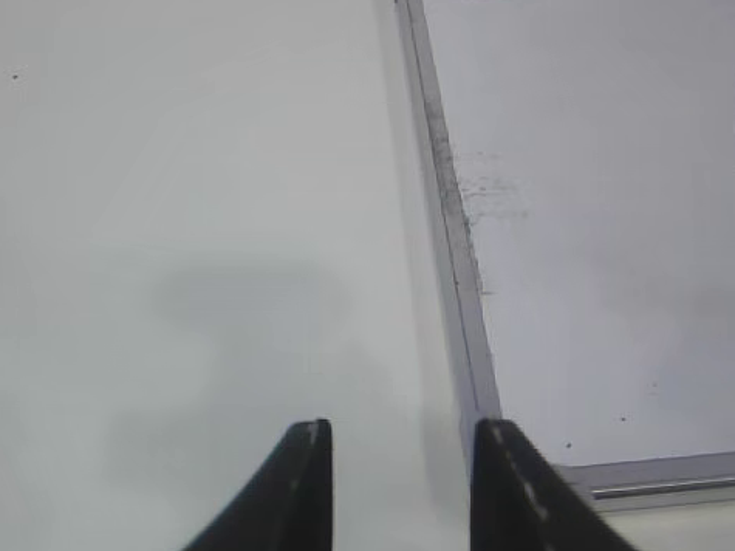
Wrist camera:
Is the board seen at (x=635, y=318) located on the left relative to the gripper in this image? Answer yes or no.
No
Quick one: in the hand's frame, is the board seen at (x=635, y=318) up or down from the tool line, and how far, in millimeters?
Shift 73 mm down.
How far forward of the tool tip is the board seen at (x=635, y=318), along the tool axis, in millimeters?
The board seen at (x=635, y=318): 231 mm.
